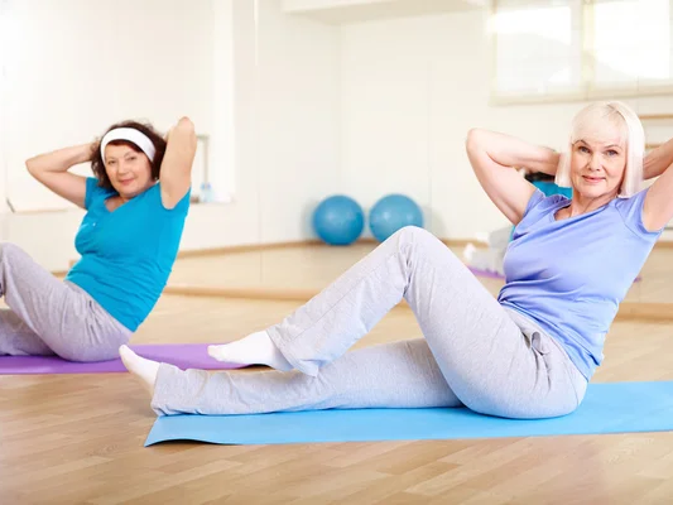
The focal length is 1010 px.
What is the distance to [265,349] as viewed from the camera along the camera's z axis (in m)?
2.31

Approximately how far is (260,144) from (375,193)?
87cm

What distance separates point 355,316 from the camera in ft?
7.46

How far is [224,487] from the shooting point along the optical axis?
2.03m

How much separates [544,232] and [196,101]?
4267mm

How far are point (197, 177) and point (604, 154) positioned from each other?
4.44 meters

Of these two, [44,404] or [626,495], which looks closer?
[626,495]

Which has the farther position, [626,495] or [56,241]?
[56,241]

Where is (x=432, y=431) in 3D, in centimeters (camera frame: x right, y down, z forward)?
(24, 44, 247)

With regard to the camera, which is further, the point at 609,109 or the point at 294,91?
the point at 294,91

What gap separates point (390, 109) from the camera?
216 inches

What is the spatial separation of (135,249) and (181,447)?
1307 millimetres

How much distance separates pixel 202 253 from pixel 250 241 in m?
0.76

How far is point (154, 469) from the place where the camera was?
2.18 meters

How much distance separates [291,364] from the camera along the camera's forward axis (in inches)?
90.9

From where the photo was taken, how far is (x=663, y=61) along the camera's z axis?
4.91 m

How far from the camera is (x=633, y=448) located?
234cm

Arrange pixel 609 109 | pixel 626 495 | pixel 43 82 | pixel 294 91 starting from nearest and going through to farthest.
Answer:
1. pixel 626 495
2. pixel 609 109
3. pixel 294 91
4. pixel 43 82

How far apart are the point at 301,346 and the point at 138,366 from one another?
0.49 m

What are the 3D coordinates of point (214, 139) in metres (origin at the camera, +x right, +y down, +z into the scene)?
(-0.77, -0.71, 6.38)

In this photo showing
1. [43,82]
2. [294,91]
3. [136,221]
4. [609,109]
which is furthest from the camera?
[43,82]

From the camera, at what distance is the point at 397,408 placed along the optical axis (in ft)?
8.87

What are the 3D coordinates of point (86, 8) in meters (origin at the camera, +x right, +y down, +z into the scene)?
(-1.71, -1.67, 6.92)
